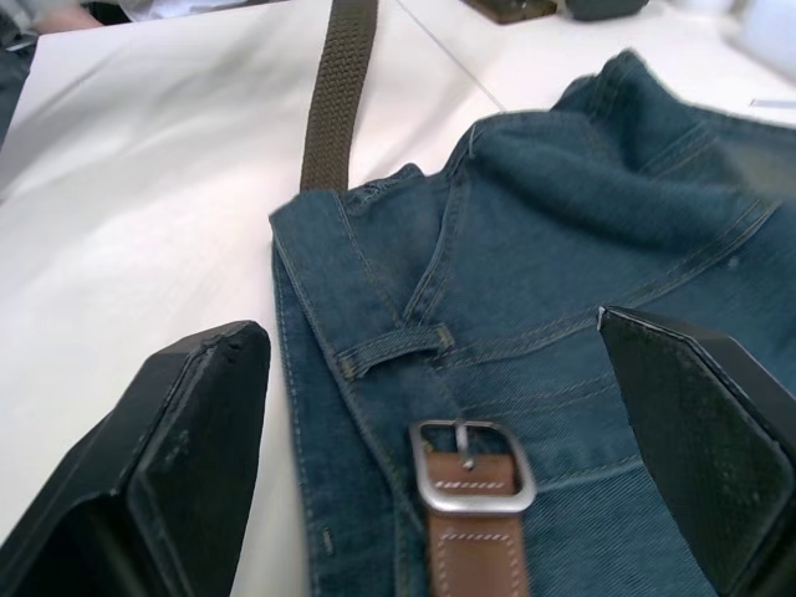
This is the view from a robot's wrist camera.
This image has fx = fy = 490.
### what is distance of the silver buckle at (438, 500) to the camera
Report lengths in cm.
The depth is 16.2 cm.

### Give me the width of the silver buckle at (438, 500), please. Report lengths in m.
Approximately 0.041 m.

